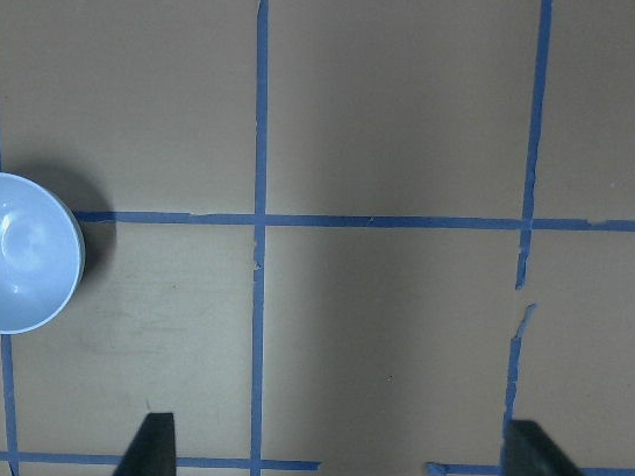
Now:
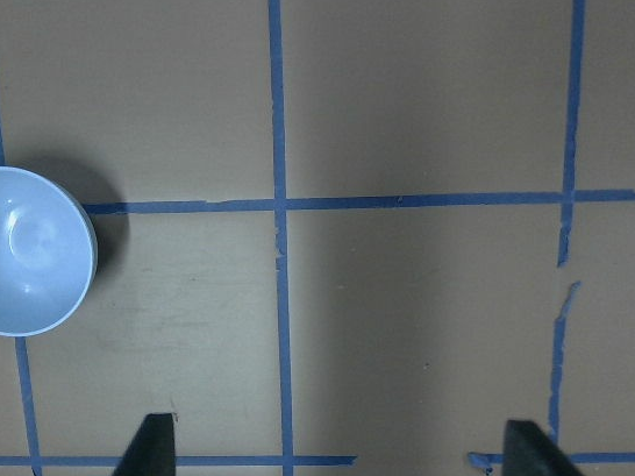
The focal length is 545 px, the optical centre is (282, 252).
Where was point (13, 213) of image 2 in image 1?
[6, 217]
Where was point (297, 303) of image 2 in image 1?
[271, 313]
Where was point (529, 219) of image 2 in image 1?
[490, 244]
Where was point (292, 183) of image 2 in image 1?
[272, 200]
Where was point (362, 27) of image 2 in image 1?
[341, 60]
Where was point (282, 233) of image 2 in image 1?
[260, 247]
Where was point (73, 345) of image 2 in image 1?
[57, 344]
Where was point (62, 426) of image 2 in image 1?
[41, 423]
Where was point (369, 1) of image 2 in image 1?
[349, 37]
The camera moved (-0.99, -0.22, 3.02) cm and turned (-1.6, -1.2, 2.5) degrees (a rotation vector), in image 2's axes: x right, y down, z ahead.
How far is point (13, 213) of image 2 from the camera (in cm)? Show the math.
Match in image 1: (6, 217)
Lens distortion: small
With the camera's turn undone = (6, 217) rotated by (1.6, 1.2, -2.5) degrees = (18, 214)
Shift in x = 18 - 13 = 5 px, too small to triangulate
Depth by eye ~ 46.9 cm
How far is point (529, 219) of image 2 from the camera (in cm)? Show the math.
Match in image 1: (490, 244)
Lens distortion: small
With the camera's turn undone = (490, 244) rotated by (1.6, 1.2, -2.5) degrees = (503, 219)
Shift in x = 503 - 529 = -26 px
Pixels from centre = 503 - 282 = 221 px
Depth = (focal length * move right - pixels from centre * move ahead) / shift = (545 * (-0.99) - 221 * 3.02) / (-26) = (-539.55 - 667.42) / (-26) = -1206.97 / (-26) = 46.4 cm
